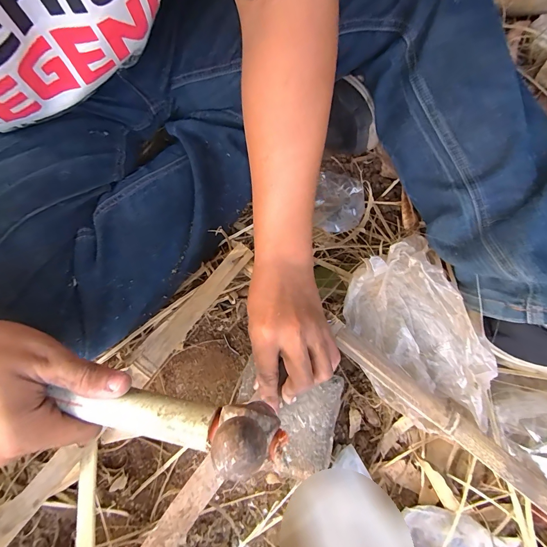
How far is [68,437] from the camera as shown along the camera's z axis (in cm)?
19.1

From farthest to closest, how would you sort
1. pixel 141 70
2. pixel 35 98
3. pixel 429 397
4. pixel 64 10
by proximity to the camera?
pixel 141 70 > pixel 429 397 > pixel 35 98 > pixel 64 10

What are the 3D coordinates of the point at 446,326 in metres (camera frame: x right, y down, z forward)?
(0.188, 0.057, 0.344)

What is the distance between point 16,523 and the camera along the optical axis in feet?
0.885

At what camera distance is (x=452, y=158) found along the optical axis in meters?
0.332

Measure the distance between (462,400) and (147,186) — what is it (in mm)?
400

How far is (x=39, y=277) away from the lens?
26.8 centimetres

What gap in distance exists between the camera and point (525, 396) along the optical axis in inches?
13.43

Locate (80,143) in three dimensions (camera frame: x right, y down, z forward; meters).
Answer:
(-0.202, -0.136, 0.333)

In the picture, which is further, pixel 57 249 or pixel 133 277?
pixel 133 277

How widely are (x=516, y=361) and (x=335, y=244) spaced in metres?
0.240

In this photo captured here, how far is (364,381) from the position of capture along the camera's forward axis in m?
0.363

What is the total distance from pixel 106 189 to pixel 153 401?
25.2cm

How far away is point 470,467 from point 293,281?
273mm

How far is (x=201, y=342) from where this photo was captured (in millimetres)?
381

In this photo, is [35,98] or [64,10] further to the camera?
[35,98]

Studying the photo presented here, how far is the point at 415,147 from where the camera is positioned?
35.0 centimetres

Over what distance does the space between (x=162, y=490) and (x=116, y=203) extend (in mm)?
299

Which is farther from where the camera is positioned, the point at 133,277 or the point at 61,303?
the point at 133,277

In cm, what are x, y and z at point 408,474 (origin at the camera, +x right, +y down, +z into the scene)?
(14.3, 21.2, 33.5)

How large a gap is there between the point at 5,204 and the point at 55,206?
4.1cm

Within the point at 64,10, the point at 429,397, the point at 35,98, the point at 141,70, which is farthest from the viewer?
the point at 141,70

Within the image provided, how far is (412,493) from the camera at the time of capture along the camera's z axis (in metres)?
0.331
